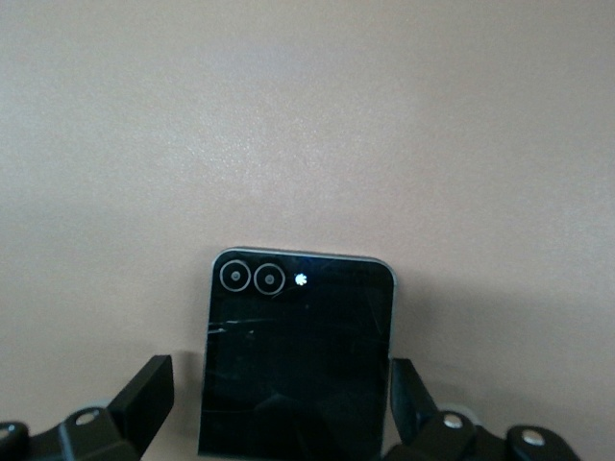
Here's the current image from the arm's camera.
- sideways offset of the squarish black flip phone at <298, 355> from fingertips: 0.6cm to the right
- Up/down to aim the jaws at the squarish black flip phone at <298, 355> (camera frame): up
